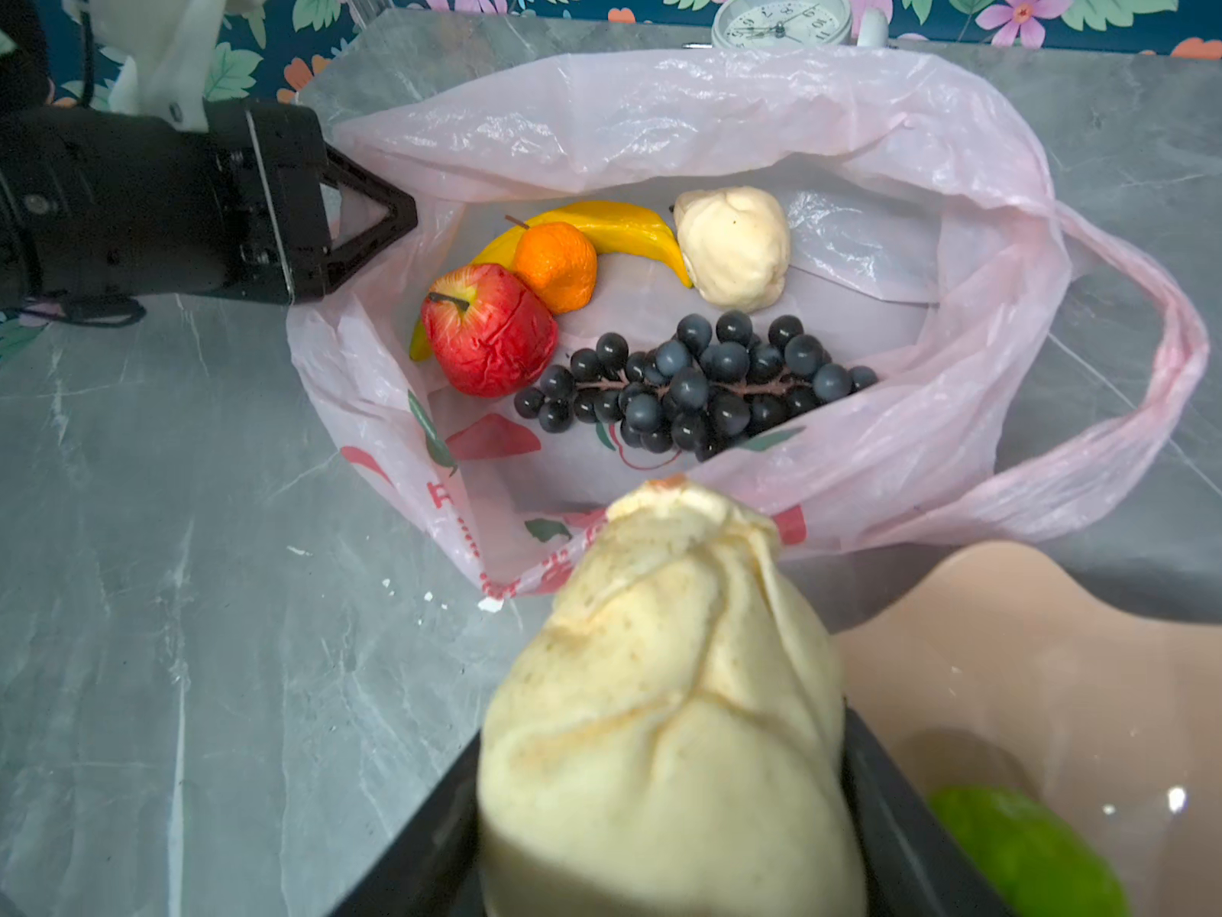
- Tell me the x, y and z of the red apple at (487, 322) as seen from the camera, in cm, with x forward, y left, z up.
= 27.2, 9.4, 6.0
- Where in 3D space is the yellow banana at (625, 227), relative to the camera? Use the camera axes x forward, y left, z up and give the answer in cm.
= 34.8, 2.7, 13.7
